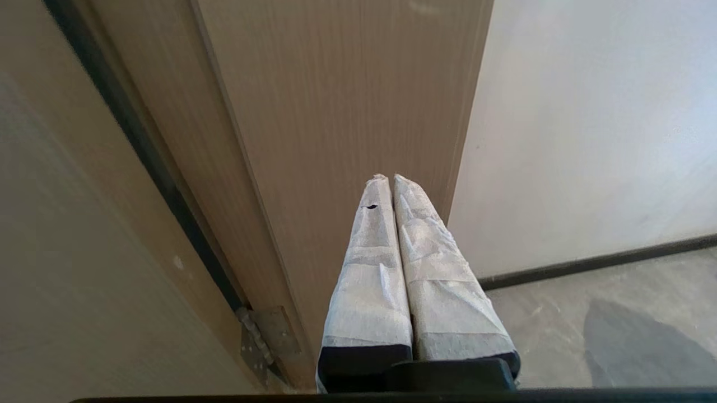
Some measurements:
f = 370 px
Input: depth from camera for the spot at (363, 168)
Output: approx. 32.7cm
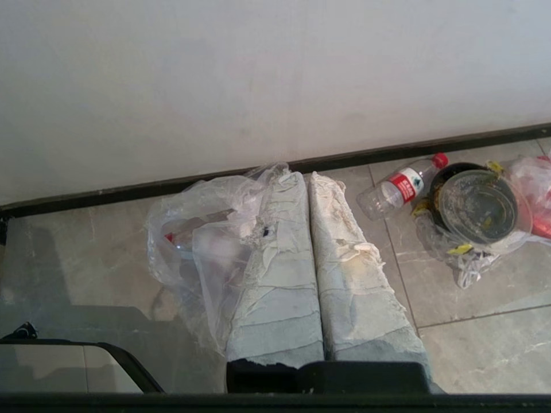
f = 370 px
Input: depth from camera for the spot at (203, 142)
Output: approx. 68.9cm
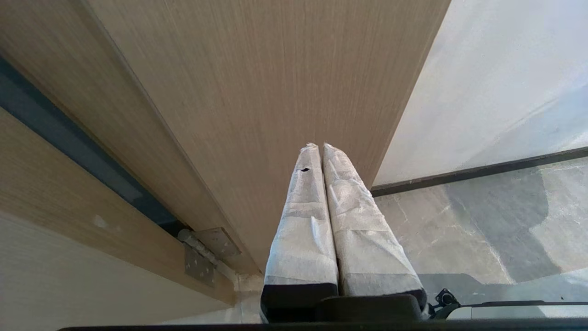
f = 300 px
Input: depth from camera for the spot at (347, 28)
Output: approx. 17.0cm
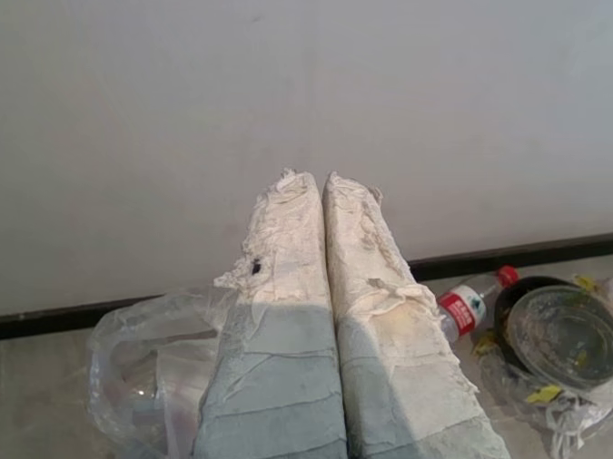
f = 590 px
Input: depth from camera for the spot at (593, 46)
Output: approx. 68.0cm
